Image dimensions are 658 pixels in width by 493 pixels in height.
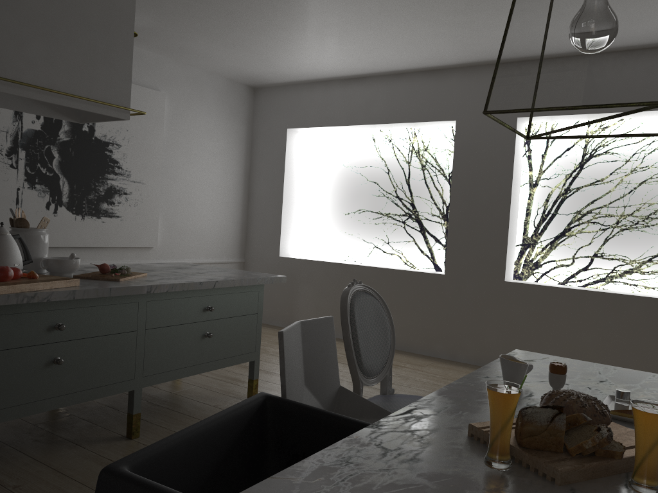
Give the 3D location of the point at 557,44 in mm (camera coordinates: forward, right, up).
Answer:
(1010, 405, 358)

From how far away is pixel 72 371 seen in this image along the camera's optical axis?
2.33 meters

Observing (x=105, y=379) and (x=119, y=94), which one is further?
(x=119, y=94)

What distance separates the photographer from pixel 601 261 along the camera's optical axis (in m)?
4.40

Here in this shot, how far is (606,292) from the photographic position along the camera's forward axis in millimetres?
4008

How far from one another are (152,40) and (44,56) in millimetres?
2185

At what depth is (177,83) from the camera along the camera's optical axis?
16.4 ft

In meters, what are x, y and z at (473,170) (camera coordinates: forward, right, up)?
(4.54, 1.16, 0.61)

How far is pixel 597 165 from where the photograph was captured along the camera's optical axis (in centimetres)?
441

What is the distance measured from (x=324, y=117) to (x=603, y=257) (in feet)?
8.82

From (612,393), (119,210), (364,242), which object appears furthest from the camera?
(364,242)

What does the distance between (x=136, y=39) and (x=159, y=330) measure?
2.75 metres

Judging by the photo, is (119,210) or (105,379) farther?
(119,210)

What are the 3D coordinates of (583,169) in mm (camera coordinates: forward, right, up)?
(4470, 1999, 607)

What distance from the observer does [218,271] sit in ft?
10.8

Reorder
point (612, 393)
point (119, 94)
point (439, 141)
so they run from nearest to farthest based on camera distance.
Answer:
point (612, 393), point (119, 94), point (439, 141)

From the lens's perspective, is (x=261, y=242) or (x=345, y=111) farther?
(x=261, y=242)

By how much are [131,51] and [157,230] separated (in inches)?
91.8

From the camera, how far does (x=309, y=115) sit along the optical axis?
17.9 feet

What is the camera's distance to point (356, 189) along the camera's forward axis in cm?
562

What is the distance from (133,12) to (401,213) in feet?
10.4

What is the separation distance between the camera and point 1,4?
7.38ft

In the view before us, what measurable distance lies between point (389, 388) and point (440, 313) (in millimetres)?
2511
